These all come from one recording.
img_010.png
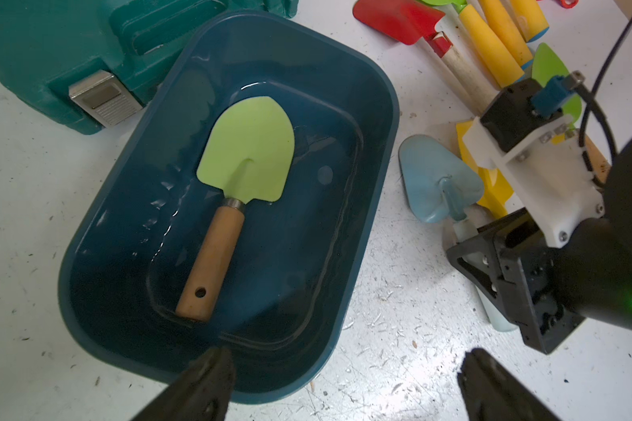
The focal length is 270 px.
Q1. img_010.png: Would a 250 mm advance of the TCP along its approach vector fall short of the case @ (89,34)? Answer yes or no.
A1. no

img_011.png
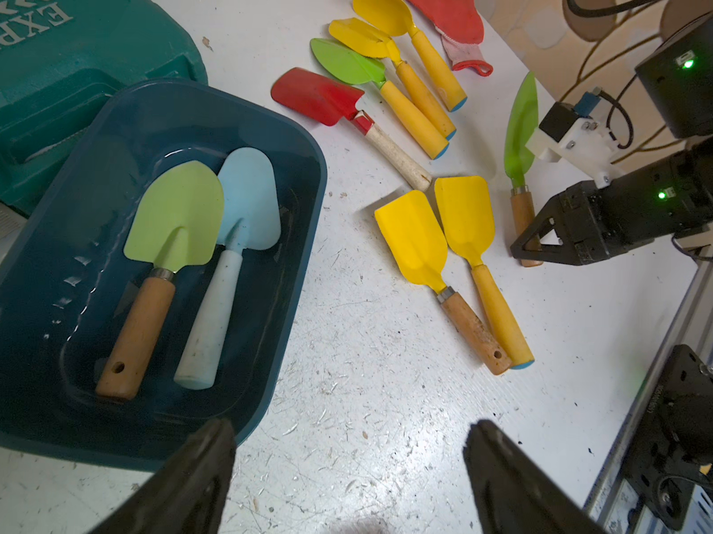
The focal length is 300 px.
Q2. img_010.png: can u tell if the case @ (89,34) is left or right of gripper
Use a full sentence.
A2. The case @ (89,34) lies to the gripper's left.

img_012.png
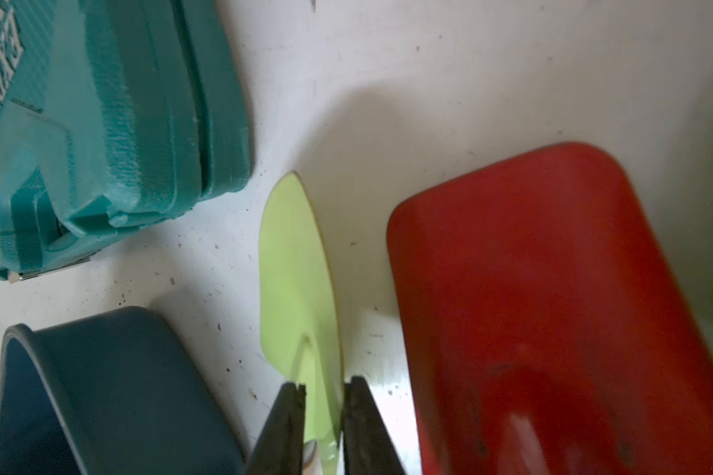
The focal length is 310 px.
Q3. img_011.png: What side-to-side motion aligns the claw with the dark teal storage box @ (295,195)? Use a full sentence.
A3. Taken left-right from the claw, the dark teal storage box @ (295,195) is located 54 mm left.

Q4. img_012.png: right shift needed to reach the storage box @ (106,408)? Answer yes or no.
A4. no

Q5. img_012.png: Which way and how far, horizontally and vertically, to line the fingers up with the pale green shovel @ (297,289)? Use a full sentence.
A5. To center the pale green shovel @ (297,289) on the tool axis, the gripper moves 7 mm left and 18 mm up.

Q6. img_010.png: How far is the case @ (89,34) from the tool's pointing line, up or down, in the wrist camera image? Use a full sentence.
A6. In the end effector frame, the vertical misalignment between the approach axis and the case @ (89,34) is 107 mm up.

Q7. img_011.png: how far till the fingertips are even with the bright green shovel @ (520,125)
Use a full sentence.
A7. Depth-wise, along the approach, the bright green shovel @ (520,125) lies in front of the fingers by 296 mm.

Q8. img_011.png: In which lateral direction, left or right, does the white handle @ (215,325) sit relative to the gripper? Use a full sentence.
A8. In the photo, the white handle @ (215,325) is found to the left of the gripper.

